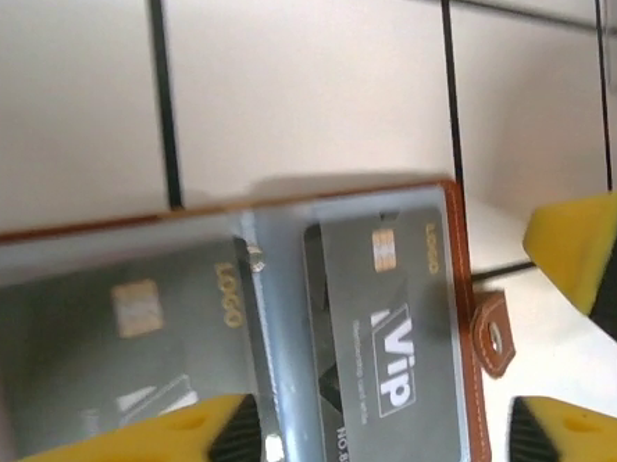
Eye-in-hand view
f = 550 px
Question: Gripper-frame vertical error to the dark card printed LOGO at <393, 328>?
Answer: down: 29 mm

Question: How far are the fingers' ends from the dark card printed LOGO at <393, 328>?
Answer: 70 mm

